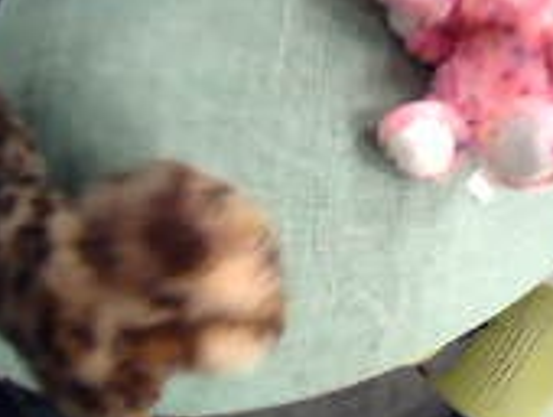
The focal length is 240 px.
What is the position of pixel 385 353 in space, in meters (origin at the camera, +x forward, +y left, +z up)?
(0.129, -0.064, -0.093)

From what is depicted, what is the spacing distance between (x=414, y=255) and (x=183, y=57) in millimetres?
145

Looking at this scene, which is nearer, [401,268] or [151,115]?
[151,115]

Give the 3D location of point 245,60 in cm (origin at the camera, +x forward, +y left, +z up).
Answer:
(8.8, 1.4, 5.7)

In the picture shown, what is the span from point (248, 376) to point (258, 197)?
93mm

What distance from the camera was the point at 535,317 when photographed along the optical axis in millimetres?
413

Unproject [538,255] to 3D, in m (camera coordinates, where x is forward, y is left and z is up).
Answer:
(0.156, -0.264, -0.051)

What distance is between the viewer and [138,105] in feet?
0.279

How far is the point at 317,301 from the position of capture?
114 mm

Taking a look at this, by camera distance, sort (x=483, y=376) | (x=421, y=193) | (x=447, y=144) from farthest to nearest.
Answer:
1. (x=483, y=376)
2. (x=421, y=193)
3. (x=447, y=144)

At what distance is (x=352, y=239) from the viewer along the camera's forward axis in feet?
0.364

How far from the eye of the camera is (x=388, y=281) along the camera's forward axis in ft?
0.393

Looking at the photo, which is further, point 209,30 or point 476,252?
point 476,252

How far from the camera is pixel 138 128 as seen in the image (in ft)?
0.285

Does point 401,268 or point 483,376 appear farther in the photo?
point 483,376

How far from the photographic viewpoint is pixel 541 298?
42.7 centimetres

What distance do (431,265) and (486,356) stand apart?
0.742 m

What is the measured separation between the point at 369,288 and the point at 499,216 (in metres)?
0.119

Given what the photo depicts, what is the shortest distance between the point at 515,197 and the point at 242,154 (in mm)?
200

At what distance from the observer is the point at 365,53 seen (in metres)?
0.095

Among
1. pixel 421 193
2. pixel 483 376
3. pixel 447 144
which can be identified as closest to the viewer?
pixel 447 144

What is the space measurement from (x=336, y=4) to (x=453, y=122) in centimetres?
7.6

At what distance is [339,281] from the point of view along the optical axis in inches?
4.48
